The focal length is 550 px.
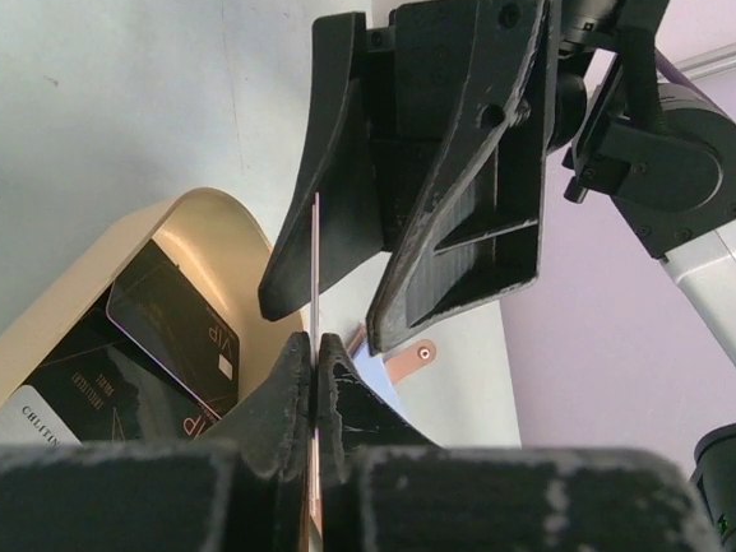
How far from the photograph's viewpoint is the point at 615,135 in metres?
0.256

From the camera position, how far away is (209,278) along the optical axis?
255mm

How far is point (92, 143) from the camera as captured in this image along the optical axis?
22.0cm

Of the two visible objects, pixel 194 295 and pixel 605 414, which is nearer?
pixel 194 295

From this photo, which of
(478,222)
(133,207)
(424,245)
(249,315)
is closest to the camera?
(424,245)

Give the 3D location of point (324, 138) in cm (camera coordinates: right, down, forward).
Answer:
(-1.7, -5.2, 20.8)

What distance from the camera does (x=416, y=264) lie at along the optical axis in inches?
6.55

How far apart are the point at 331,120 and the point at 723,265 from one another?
0.208 meters

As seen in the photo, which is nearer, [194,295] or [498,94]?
[498,94]

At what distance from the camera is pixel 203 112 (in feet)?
0.963

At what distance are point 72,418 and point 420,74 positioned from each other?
173 mm

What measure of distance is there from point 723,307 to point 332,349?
9.91 inches

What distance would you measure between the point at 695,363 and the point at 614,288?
15.0 cm

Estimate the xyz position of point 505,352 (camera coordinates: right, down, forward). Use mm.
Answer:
(211, 119, 868)

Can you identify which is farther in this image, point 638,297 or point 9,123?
point 638,297

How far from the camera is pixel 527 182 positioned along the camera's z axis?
0.653ft

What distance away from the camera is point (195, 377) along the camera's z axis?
0.215 meters

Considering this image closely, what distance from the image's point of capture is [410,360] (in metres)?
0.452

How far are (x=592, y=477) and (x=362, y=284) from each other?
40.4cm

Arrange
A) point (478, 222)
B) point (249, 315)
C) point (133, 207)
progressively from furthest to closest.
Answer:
1. point (249, 315)
2. point (133, 207)
3. point (478, 222)

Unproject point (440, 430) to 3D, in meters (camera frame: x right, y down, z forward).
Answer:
(0.068, 0.148, 0.530)

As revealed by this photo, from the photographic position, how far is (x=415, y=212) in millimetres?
173

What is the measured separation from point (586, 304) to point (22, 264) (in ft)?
2.785
